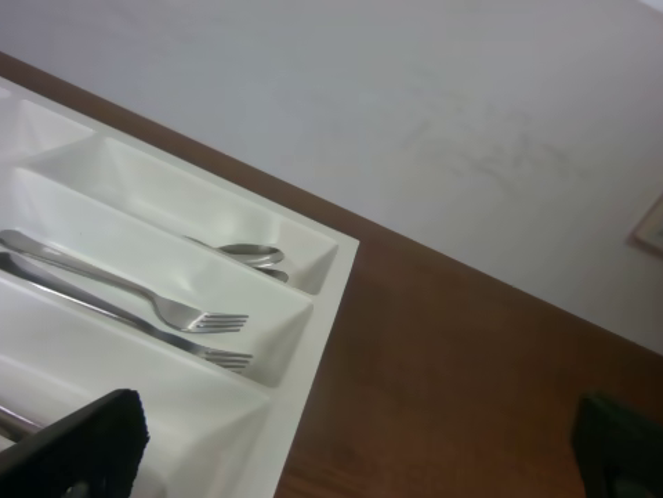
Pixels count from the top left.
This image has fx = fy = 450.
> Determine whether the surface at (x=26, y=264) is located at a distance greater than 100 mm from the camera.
Yes.
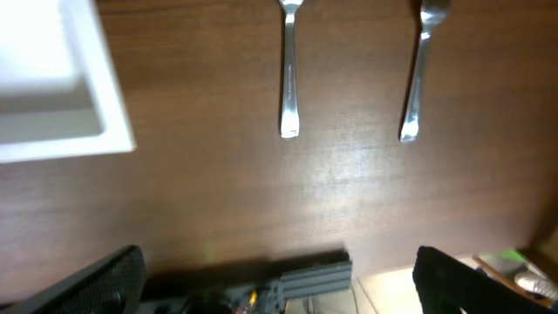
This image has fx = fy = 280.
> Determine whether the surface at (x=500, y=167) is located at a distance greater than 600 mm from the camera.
No.
